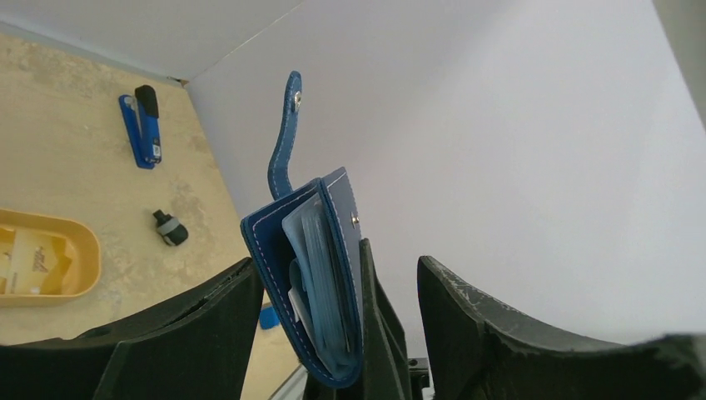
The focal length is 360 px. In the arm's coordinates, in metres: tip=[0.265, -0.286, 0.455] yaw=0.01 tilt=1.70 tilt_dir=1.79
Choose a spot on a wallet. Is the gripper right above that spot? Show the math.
Wallet: at (320, 275)
Where the gripper would land: below the picture
Gap right in the picture ≈ -0.013 m
Gap up in the picture ≈ -0.018 m (measured in the arm's xy plane; from this camera angle, the point appears above the landing spot)
Picture right, in the arm's axes = (cos(yaw), sin(yaw)) = (cos(0.01), sin(0.01)) = (1.000, 0.010)
Picture up, in the arm's axes = (-sin(yaw), cos(yaw)) = (-0.010, 1.000)
Move = gap right * picture right + gap up * picture up = -0.013 * (1.000, 0.010) + (-0.018) * (-0.010, 1.000) = (-0.013, -0.018) m
Goal = tip + move = (0.265, -0.286) + (-0.013, -0.018) = (0.252, -0.304) m
Distance to move = sqrt((-0.013)^2 + (-0.018)^2) = 0.022 m
Lined up (within 0.02 m)? 0.022 >= 0.02, so no
